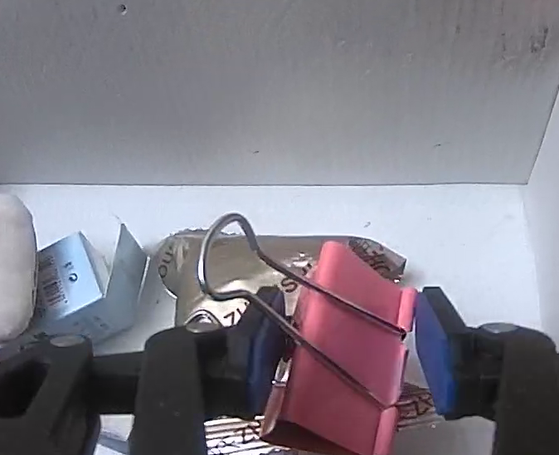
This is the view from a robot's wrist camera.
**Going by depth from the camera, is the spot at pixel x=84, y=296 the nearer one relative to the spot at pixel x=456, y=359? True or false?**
False

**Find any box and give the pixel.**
x=217, y=72

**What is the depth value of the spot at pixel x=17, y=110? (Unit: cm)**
22.8 cm

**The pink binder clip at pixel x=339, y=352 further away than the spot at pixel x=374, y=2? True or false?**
False

